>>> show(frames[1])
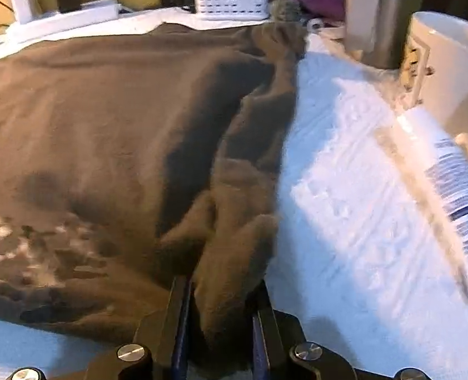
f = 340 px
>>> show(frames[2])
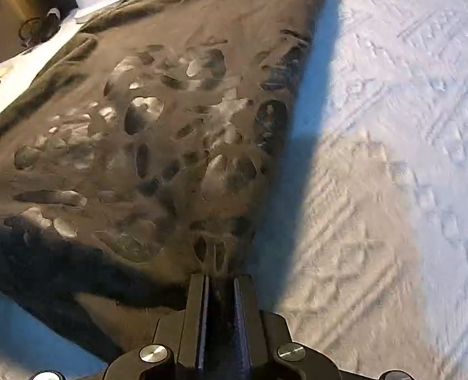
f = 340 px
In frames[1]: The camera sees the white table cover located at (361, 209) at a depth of 0.175 m.
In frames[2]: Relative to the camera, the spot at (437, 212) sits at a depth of 0.125 m.
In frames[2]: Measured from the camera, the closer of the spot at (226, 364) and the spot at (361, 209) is the spot at (226, 364).
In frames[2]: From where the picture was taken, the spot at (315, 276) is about 0.125 m away.
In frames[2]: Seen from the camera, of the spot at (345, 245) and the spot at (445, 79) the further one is the spot at (445, 79).
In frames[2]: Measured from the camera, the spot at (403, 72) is 0.186 m away.
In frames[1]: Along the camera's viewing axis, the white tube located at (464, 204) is 0.146 m out.
